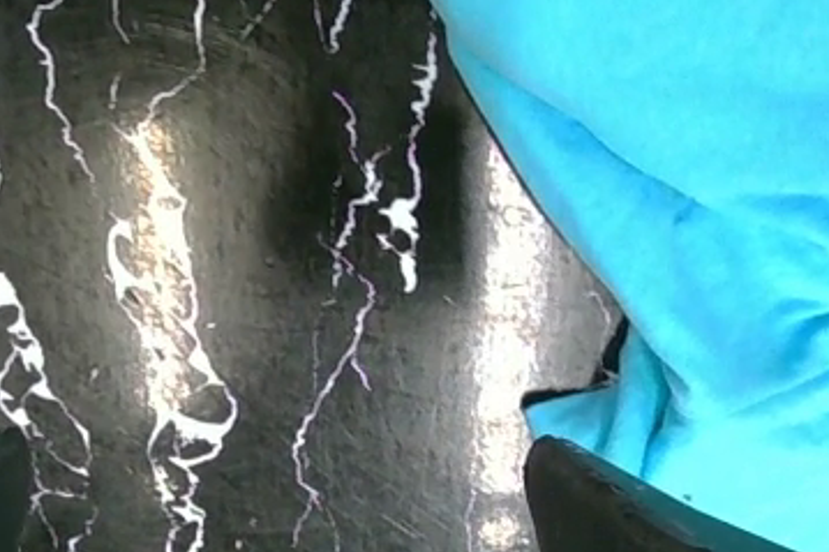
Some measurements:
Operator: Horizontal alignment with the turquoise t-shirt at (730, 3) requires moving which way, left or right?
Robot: right
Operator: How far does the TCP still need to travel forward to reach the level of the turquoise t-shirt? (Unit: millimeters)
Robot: 104
